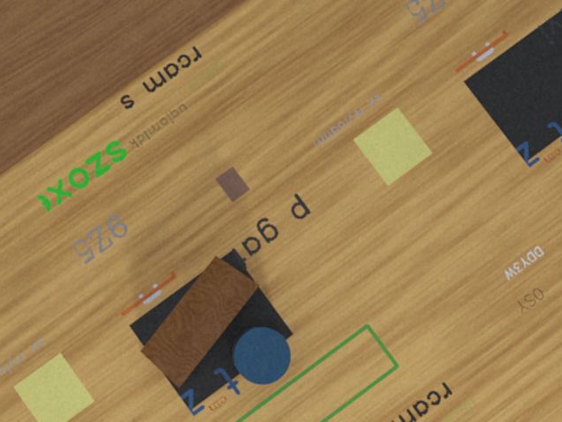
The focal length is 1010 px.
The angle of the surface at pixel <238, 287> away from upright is 39°.
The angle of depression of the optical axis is 82°.
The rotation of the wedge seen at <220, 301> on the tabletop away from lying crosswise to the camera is 52°.
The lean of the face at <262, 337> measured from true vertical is 90°.
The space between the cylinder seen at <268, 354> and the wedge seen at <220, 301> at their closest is 0.4 inches.
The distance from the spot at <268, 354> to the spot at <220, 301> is 1.9 inches.
